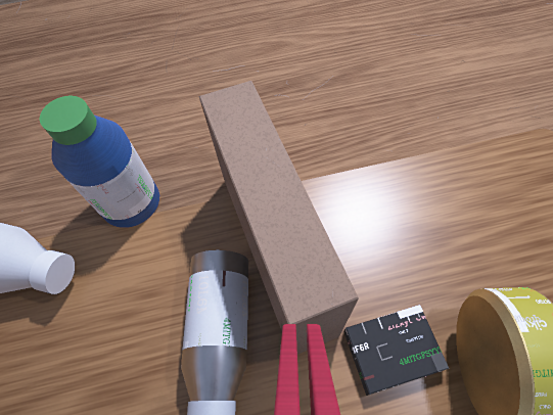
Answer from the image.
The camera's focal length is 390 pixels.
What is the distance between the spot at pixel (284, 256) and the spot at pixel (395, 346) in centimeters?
12.1
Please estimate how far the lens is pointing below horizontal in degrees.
61
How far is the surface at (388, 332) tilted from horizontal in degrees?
0
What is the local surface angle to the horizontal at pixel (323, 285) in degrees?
0
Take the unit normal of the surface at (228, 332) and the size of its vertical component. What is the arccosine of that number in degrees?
33
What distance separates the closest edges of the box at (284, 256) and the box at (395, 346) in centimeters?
0.5
